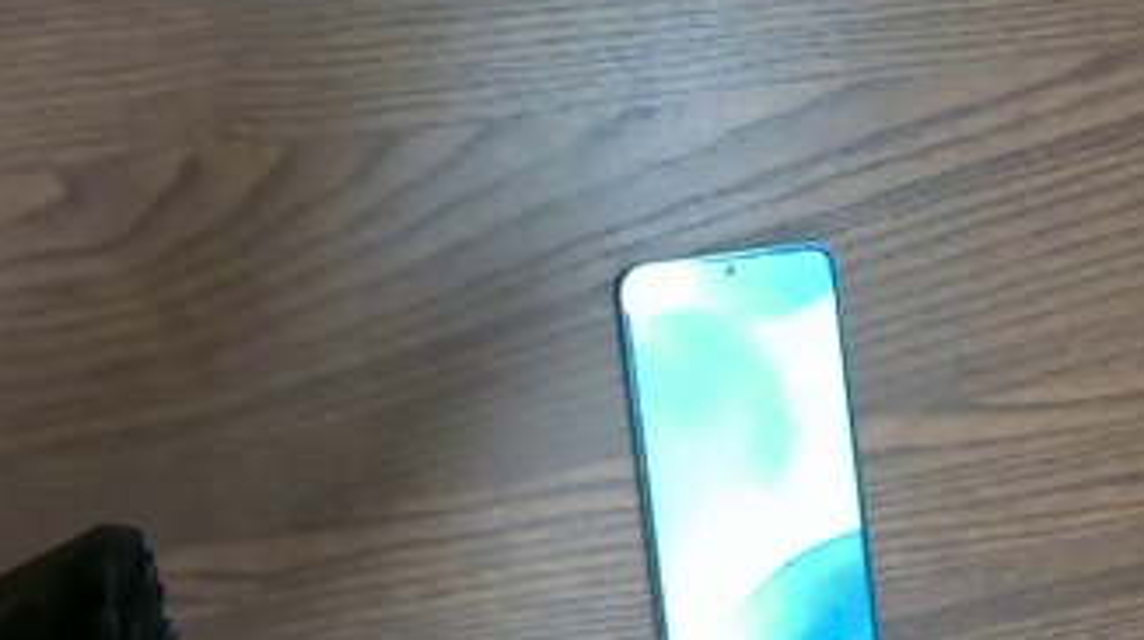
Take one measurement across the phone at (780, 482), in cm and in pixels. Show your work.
Real span: about 7.4 cm
Edges: (646, 498), (858, 473)
Apparent span = sqrt((858 - 646)^2 + (498 - 473)^2) = 213 px
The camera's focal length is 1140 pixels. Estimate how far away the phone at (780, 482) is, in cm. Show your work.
Distance from the camera = focal length * real span / apparent span = 1140 * 7.4 / 213 = 39.6 cm
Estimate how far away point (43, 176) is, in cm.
35.3
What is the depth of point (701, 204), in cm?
39.6
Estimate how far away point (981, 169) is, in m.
0.42
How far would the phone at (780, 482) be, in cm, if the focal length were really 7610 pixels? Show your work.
Distance from the camera = focal length * real span / apparent span = 7610 * 7.4 / 213 = 264.4 cm
